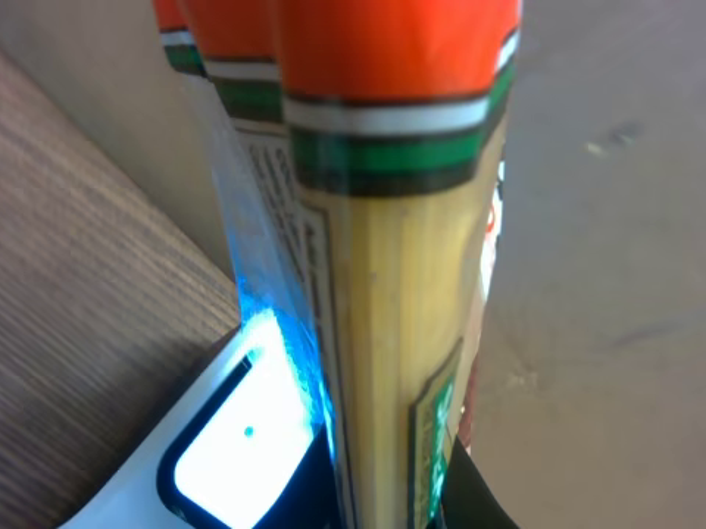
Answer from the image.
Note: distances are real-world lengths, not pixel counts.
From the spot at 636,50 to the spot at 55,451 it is 12 inches.
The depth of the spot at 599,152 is 8 inches.
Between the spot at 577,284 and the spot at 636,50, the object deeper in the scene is the spot at 577,284.
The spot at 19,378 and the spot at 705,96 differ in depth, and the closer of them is the spot at 705,96.
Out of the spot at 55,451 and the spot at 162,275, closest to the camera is the spot at 55,451.
